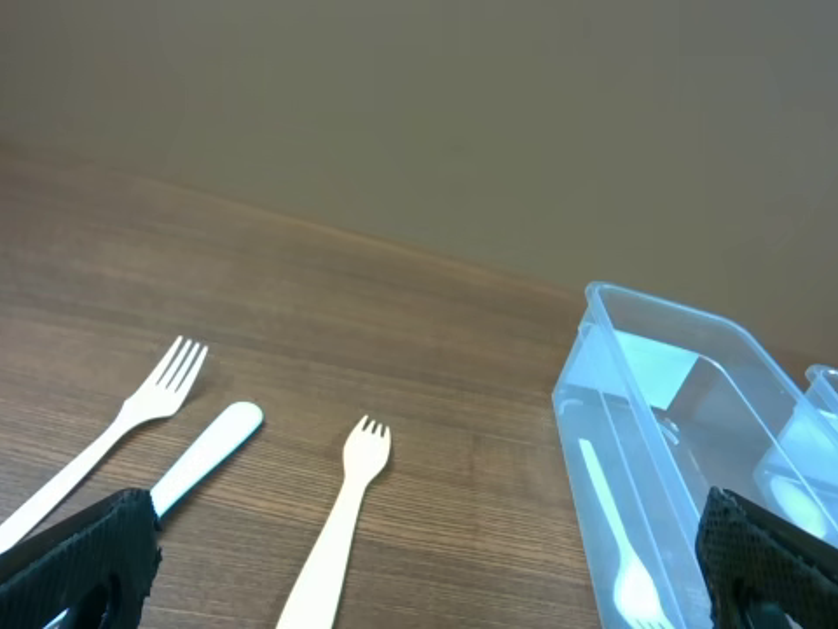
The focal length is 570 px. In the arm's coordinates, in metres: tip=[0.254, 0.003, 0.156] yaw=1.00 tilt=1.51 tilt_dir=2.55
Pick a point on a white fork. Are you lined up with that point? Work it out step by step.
White fork: at (156, 400)
Where the gripper would land if it went straight down: below the image
Gap right in the image: about -0.115 m
Gap up in the image: about 0.195 m
Image right, in the arm's axes = (cos(yaw), sin(yaw)) = (cos(1.00), sin(1.00)) = (0.540, 0.841)
Image up, in the arm's axes = (-sin(yaw), cos(yaw)) = (-0.841, 0.540)
Move = gap right * image right + gap up * image up = -0.115 * (0.540, 0.841) + 0.195 * (-0.841, 0.540) = (-0.226, 0.009) m
Target = tip + move = (0.254, 0.003) + (-0.226, 0.009) = (0.028, 0.012) m
Distance to move = sqrt((-0.226)^2 + 0.009^2) = 0.226 m
Lined up (within 0.02 m)? 0.226 >= 0.02, so no
